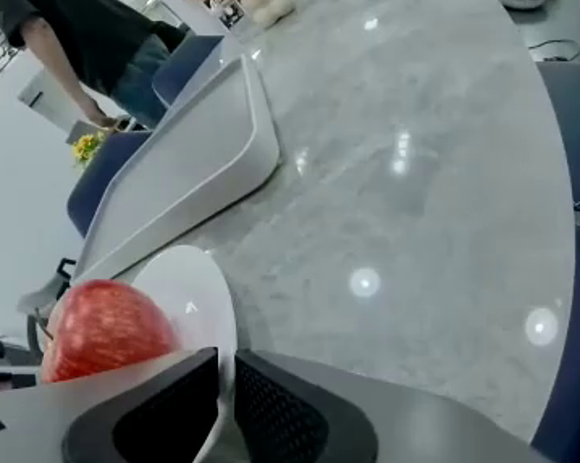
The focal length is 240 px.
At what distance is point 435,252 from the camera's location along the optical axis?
0.338ft

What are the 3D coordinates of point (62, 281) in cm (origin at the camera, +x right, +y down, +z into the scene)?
(-139.6, 32.6, 109.0)

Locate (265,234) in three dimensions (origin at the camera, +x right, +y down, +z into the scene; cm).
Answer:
(-1.6, 0.2, 16.2)

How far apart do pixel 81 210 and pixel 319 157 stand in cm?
61.8

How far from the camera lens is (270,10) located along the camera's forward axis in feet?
1.270

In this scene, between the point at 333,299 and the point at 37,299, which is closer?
the point at 333,299

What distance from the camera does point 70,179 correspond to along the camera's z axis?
1.937 m

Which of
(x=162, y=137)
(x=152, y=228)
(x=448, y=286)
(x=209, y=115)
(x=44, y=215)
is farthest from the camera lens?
(x=44, y=215)

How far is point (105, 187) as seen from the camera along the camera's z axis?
0.513m

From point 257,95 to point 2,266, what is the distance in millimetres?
2975

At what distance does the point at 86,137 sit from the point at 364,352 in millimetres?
1399

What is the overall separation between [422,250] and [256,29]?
612 mm

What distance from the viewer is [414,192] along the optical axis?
0.396ft

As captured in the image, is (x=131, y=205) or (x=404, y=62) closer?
(x=404, y=62)

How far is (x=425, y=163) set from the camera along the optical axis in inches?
4.88

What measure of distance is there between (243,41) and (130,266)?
548 millimetres

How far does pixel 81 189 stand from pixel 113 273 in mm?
425

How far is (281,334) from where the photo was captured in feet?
0.398

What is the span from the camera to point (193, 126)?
12.46 inches

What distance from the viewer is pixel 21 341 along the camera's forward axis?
1422 mm

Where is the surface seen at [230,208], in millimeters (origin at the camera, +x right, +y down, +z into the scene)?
(-48, -19, 196)

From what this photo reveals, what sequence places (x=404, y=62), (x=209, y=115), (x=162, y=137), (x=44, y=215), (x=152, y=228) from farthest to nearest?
(x=44, y=215) → (x=162, y=137) → (x=209, y=115) → (x=152, y=228) → (x=404, y=62)

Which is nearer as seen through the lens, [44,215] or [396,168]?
[396,168]
